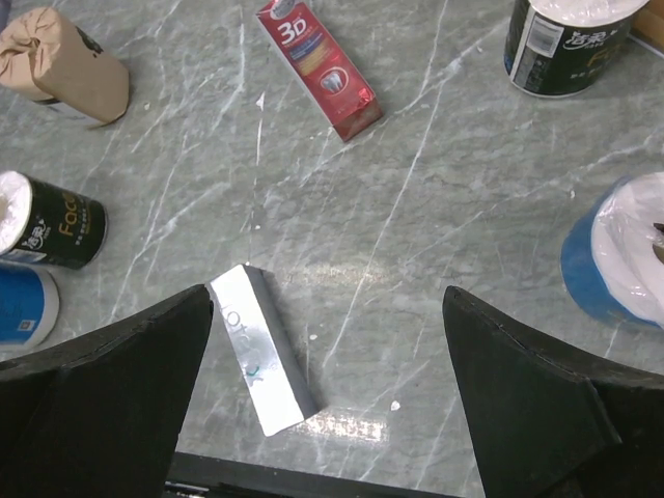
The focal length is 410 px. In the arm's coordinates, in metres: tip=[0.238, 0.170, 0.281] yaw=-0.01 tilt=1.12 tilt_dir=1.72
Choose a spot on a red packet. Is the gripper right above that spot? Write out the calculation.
Red packet: pixel (337, 87)
Where the gripper would land: (422, 323)
Gap right in the image: about -0.072 m
Gap up in the image: about 0.246 m
Image right, in the arm's axes = (cos(yaw), sin(yaw)) = (cos(-0.01), sin(-0.01)) = (1.000, -0.010)
Image up, in the arm's axes = (-sin(yaw), cos(yaw)) = (0.010, 1.000)
Move = gap right * image right + gap up * image up = -0.072 * (1.000, -0.010) + 0.246 * (0.010, 1.000) = (-0.070, 0.247) m
Goal = tip + move = (0.238, 0.170) + (-0.070, 0.247) = (0.168, 0.417) m
Length of the move = sqrt((-0.070)^2 + 0.247^2) = 0.257 m
Lined up (within 0.02 m)? 0.257 >= 0.02, so no
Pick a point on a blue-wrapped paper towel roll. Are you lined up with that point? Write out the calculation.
Blue-wrapped paper towel roll: pixel (612, 265)
Where the gripper would land: (422, 323)
Gap right in the image: about 0.141 m
Gap up in the image: about 0.033 m
Image right, in the arm's axes = (cos(yaw), sin(yaw)) = (cos(-0.01), sin(-0.01)) = (1.000, -0.010)
Image up, in the arm's axes = (-sin(yaw), cos(yaw)) = (0.010, 1.000)
Move = gap right * image right + gap up * image up = 0.141 * (1.000, -0.010) + 0.033 * (0.010, 1.000) = (0.141, 0.032) m
Goal = tip + move = (0.238, 0.170) + (0.141, 0.032) = (0.379, 0.202) m
Length of the move = sqrt(0.141^2 + 0.032^2) = 0.145 m
Lined up (within 0.02 m)? 0.145 >= 0.02, so no
